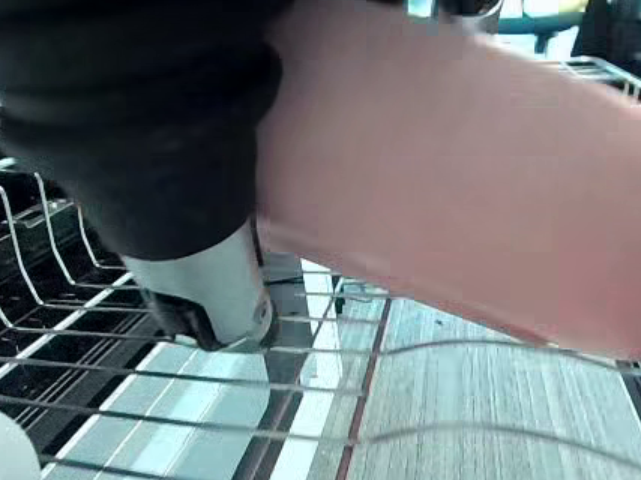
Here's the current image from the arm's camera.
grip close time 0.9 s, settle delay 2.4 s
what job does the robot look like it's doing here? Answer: It seems to be working at a pulled-out wire rack, possibly loading or unloading a dishwasher.
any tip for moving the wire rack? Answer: Slide it gently, don't force it.
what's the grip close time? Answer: The grip close time is 0.9 s.
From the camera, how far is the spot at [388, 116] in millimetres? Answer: 67
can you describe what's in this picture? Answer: A blurry pinkish shape and a black and light grey gripper-like part sit over a metal wire rack, with a grey streaked floor below.
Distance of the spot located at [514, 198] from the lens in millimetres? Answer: 72
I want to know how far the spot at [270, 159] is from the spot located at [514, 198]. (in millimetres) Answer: 38
